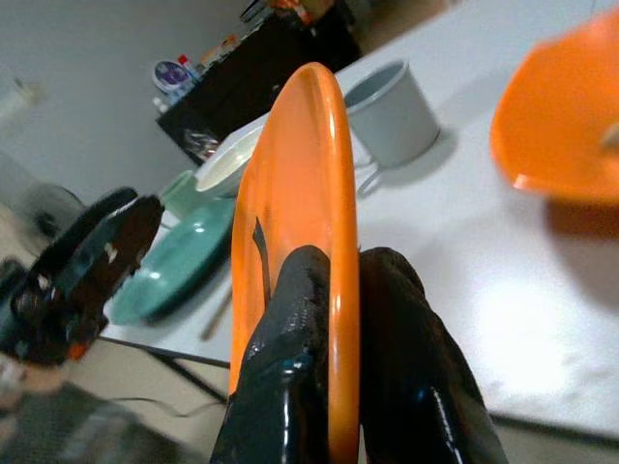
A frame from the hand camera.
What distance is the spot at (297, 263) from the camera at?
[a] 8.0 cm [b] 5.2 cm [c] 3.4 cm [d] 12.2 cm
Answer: a
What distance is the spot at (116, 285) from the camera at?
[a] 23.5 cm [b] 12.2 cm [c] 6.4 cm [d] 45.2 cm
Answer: a
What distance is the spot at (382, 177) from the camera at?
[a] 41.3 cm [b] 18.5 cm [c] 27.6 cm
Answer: a
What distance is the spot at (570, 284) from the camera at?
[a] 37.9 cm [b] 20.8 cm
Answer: b
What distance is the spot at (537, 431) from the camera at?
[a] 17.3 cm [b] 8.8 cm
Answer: a
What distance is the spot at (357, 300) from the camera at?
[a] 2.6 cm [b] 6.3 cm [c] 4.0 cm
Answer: b
